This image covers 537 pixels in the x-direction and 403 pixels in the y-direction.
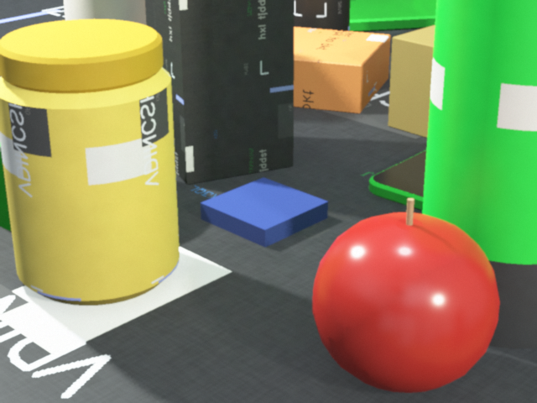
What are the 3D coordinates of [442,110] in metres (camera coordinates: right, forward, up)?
(0.070, 0.385, 0.037)

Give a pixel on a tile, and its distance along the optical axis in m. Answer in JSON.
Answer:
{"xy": [264, 211], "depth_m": 0.505}

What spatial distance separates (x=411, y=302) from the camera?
0.338 metres

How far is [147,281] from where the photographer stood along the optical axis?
437mm

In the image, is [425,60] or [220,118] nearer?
[220,118]

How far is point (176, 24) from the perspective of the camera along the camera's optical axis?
52.9cm

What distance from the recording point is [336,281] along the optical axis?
1.159ft

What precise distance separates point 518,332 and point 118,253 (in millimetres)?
175

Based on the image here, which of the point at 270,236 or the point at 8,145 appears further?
the point at 270,236

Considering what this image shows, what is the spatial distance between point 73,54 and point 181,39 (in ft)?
0.460

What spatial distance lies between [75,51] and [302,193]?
17.3 centimetres

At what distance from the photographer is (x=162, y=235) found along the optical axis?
0.437m

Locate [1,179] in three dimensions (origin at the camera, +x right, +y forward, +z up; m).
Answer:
(-0.139, 0.497, 0.012)

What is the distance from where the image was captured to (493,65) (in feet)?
1.176

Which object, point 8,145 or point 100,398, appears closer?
point 100,398

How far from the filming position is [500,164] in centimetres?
37.1

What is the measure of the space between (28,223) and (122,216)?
0.043 m

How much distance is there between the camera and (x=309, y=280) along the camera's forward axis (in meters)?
0.457
